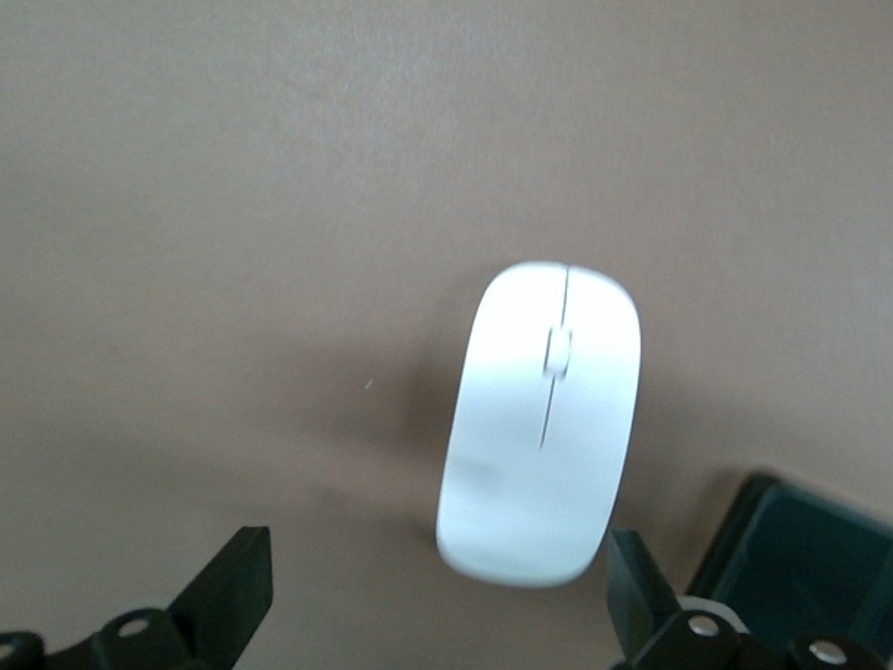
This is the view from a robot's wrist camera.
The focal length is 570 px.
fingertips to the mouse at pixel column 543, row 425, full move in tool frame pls 31 millimetres right, 30 millimetres up, 16 millimetres forward
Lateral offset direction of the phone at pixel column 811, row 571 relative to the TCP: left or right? right
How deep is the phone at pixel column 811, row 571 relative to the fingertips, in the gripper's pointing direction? 34 millimetres
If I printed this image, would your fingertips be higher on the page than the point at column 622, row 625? yes
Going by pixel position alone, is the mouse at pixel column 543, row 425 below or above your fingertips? above
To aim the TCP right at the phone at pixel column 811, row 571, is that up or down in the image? down
